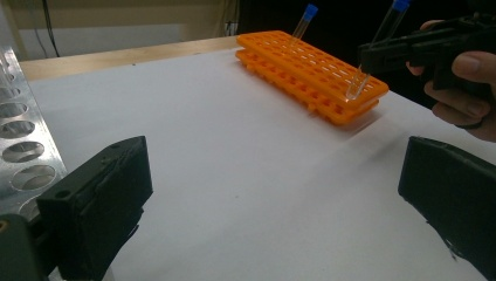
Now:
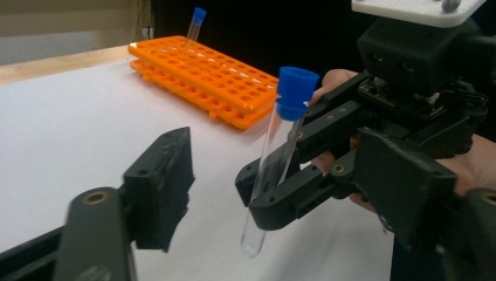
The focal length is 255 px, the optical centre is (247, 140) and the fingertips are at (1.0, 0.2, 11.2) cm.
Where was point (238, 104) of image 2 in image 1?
[340, 99]
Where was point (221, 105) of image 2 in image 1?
[320, 99]
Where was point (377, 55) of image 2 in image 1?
out of view
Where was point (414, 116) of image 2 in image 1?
out of view
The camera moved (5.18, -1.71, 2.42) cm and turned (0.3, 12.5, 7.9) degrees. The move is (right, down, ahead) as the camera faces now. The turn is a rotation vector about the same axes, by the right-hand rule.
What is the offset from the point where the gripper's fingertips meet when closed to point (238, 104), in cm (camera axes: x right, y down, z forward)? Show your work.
Same point in image 1: (340, 99)
Lens distortion: small
Corrected for the turn = (340, 99) rotated by (-0.3, -12.5, -7.9) degrees = (275, 94)
Shift in x = 275 - 238 = 37 px
Pixels from centre = 275 - 247 = 28 px
Depth = (focal length × move right - pixels from centre × move ahead) / shift = (255 × 5.18 - 28 × 2.42) / 37 = (1320.9 - 67.76) / 37 = 1253.14 / 37 = 33.9 cm
Right of the camera = (x - centre x) × depth / focal length = (238 - 247) × 33.9 / 255 = -1.2 cm
Down from the camera = (y - centre y) × depth / focal length = (104 - 140) × 33.9 / 255 = -4.8 cm
Offset = (right, down, depth) - fingertips = (-1.2, -4.8, 33.9) - (1.0, 0.2, 11.2) = (-2.2, -5.0, 22.7) cm
Would closing now pinch that exact spot? no
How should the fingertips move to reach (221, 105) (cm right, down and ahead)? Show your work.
Same point in image 1: (320, 99)
Lens distortion: small
Corrected for the turn = (320, 99) rotated by (-0.3, -12.5, -7.9) degrees = (257, 96)
Shift in x = 257 - 221 = 36 px
Pixels from centre = 257 - 247 = 10 px
Depth = (focal length × move right - pixels from centre × move ahead) / shift = (255 × 5.18 - 10 × 2.42) / 36 = (1320.9 - 24.2) / 36 = 1296.7 / 36 = 36.0 cm
Right of the camera = (x - centre x) × depth / focal length = (221 - 247) × 36.0 / 255 = -3.7 cm
Down from the camera = (y - centre y) × depth / focal length = (105 - 140) × 36.0 / 255 = -4.9 cm
Offset = (right, down, depth) - fingertips = (-3.7, -4.9, 36.0) - (1.0, 0.2, 11.2) = (-4.7, -5.1, 24.8) cm
Would closing now pinch that exact spot? no
